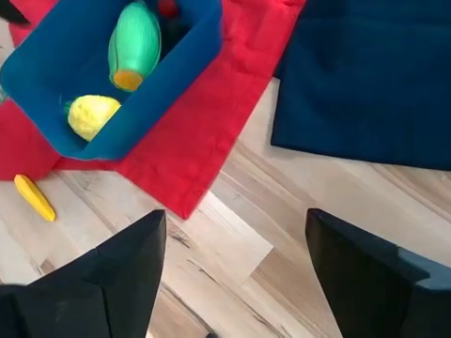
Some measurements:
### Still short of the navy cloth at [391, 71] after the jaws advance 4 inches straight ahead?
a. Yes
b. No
a. Yes

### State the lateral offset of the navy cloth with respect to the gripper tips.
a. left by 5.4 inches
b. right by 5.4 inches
b. right by 5.4 inches

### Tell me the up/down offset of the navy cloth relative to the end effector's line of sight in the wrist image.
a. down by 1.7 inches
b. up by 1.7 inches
b. up by 1.7 inches

